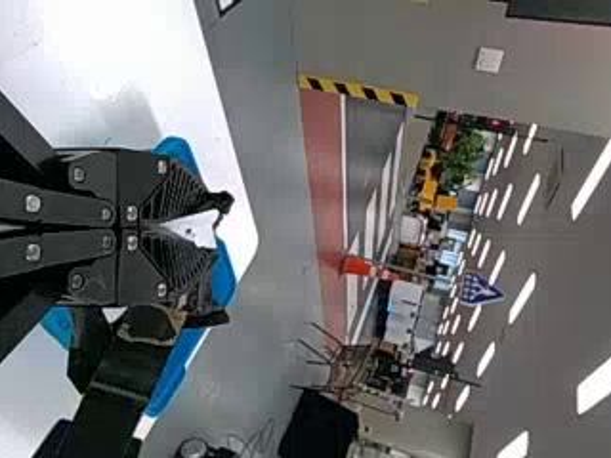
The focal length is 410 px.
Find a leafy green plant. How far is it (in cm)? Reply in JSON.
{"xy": [459, 159], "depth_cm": 1007.8}
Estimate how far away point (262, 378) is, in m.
3.55
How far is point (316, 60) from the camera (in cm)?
258.4
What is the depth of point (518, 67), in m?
2.21
